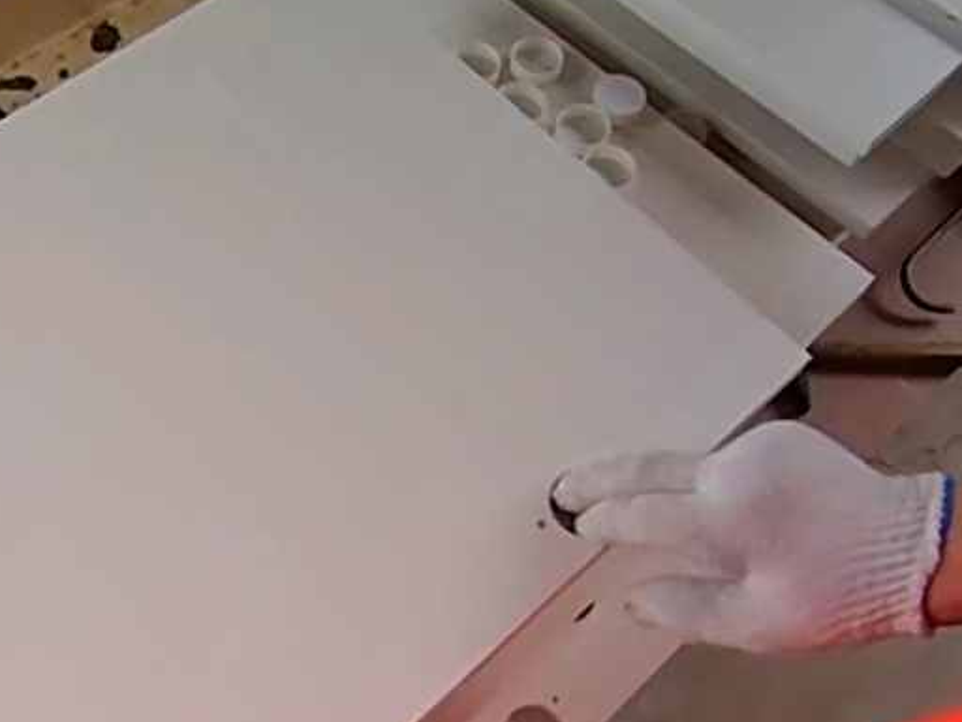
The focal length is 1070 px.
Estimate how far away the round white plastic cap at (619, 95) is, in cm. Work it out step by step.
Endpoints: (591, 97), (647, 97)
Physical size ≈ 3.8 cm
Apparent size = 647 - 591 = 56 px
Distance = focal length * physical size / apparent size = 1070 * 3.8 / 56 = 72.6 cm
